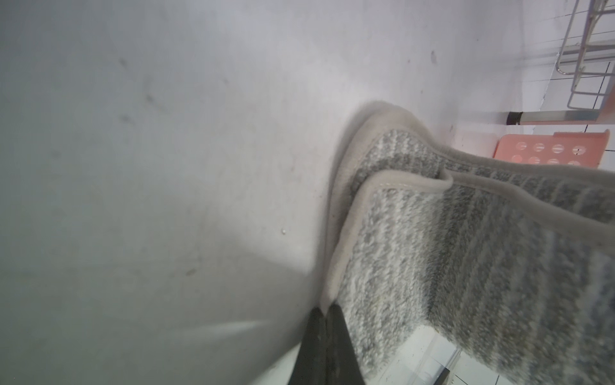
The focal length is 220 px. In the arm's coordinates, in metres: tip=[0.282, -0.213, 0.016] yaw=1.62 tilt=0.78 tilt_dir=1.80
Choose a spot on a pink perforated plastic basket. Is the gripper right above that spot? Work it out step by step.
Pink perforated plastic basket: pixel (552, 145)
Where the gripper would land: (312, 313)
Gap right in the picture ≈ 0.282 m
Gap up in the picture ≈ 0.046 m
Picture right, in the arm's axes = (cos(yaw), sin(yaw)) = (cos(1.62), sin(1.62)) = (-0.049, 0.999)
Picture up, in the arm's axes = (-sin(yaw), cos(yaw)) = (-0.999, -0.049)
Move = gap right × picture right + gap up × picture up = 0.282 × (-0.049, 0.999) + 0.046 × (-0.999, -0.049) = (-0.060, 0.279) m
New position = tip + move = (0.282, -0.213) + (-0.060, 0.279) = (0.222, 0.066) m
Distance to move = √((-0.060)² + 0.279²) = 0.285 m
Lined up (within 0.02 m)? 0.285 ≥ 0.02, so no
